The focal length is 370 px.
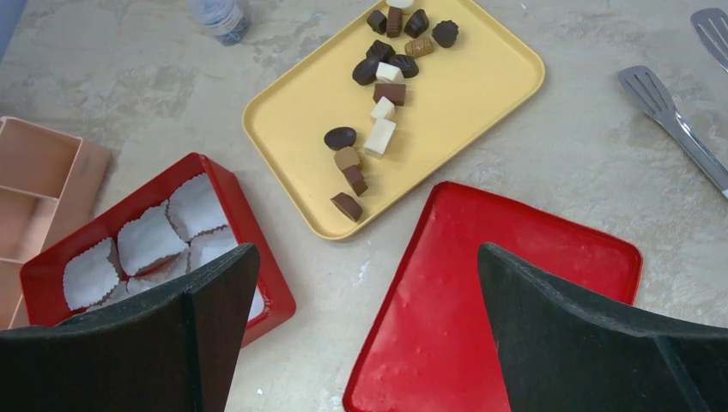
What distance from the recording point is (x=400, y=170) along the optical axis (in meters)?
0.406

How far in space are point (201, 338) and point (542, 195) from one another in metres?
0.349

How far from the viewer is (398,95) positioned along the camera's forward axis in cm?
41.2

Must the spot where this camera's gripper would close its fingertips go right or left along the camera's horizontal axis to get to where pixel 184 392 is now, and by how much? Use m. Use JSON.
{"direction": "left", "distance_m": 0.044}

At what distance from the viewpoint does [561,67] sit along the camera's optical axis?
0.399 m

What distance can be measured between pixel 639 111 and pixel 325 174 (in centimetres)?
33.0

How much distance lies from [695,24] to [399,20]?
0.307m

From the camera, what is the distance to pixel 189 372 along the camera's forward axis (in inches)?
3.68

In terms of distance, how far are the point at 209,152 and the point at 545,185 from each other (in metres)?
0.394

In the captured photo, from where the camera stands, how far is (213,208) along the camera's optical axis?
0.437 meters

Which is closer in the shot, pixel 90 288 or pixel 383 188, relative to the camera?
pixel 383 188

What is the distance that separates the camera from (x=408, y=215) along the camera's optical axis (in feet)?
1.292

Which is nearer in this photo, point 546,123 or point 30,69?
point 546,123

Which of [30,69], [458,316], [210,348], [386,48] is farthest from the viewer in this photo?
[30,69]

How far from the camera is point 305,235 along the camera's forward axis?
0.413m

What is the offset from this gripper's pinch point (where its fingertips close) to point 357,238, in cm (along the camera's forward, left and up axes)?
(24.9, 1.3, -1.2)

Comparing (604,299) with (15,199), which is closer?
(604,299)

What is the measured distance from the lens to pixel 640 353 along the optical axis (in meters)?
0.060

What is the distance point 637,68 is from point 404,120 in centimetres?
24.3

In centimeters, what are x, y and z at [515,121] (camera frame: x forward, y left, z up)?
(39.5, -15.4, 9.7)

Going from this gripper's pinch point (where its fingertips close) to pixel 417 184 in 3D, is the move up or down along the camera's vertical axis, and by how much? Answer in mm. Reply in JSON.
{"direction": "up", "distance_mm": 44}

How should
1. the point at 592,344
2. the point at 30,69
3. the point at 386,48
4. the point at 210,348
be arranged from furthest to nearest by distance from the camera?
1. the point at 30,69
2. the point at 386,48
3. the point at 210,348
4. the point at 592,344

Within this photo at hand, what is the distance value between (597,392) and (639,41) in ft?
1.481

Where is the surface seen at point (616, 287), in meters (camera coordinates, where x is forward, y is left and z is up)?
(0.331, -0.220, -0.068)

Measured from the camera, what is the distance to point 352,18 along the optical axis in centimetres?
47.7

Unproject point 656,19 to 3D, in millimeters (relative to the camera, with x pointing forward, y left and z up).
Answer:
(390, -302, 205)

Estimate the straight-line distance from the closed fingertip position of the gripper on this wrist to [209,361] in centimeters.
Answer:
6.9
